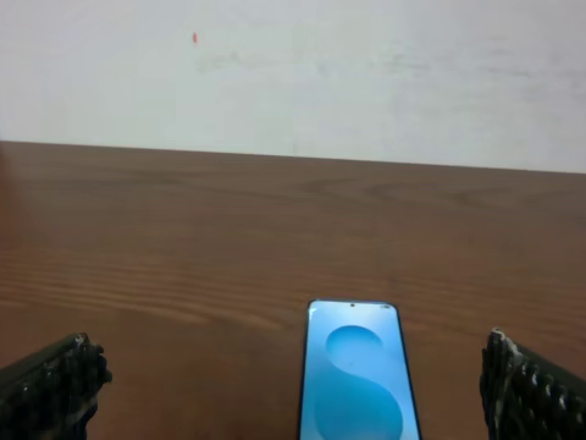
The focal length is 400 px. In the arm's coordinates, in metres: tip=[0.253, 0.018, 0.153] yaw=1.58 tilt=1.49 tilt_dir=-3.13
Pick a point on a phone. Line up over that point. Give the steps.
Phone: pixel (357, 385)
Spot straight below the gripper: below the image
Gap right in the image ~ 0.044 m
Gap up in the image ~ 0.108 m
Image right, in the arm's axes = (cos(yaw), sin(yaw)) = (cos(1.58), sin(1.58)) = (-0.009, 1.000)
Image up, in the arm's axes = (-sin(yaw), cos(yaw)) = (-1.000, -0.009)
Move = gap right * image right + gap up * image up = 0.044 * (-0.009, 1.000) + 0.108 * (-1.000, -0.009) = (-0.108, 0.043) m
New position = tip + move = (0.253, 0.018) + (-0.108, 0.043) = (0.145, 0.061) m
Distance to move = sqrt((-0.108)**2 + 0.043**2) = 0.116 m
Lined up already (within 0.02 m)? 0.116 >= 0.02, so no
